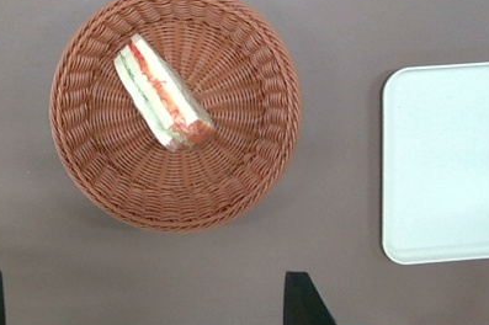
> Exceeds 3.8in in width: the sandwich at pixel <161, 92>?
no
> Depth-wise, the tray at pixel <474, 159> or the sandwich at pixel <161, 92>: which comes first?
sandwich
